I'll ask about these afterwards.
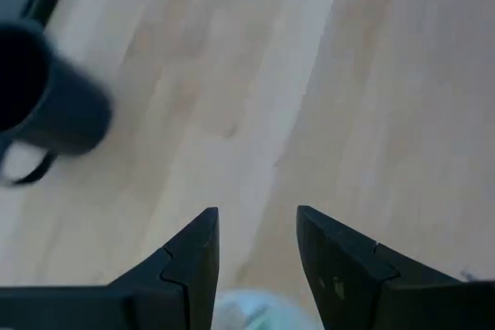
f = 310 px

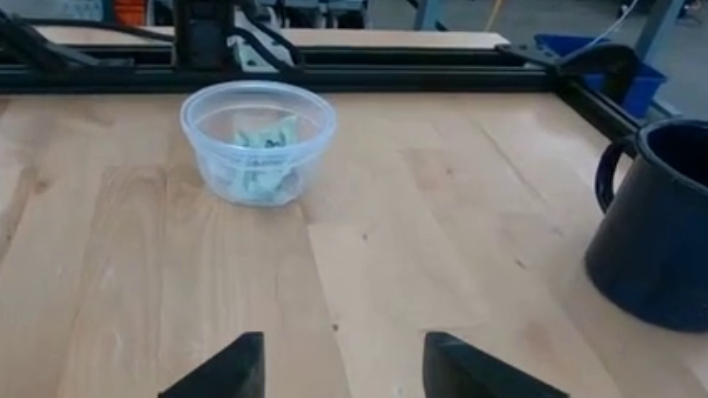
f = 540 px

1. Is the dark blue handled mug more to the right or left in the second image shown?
right
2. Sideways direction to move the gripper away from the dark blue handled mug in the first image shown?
right
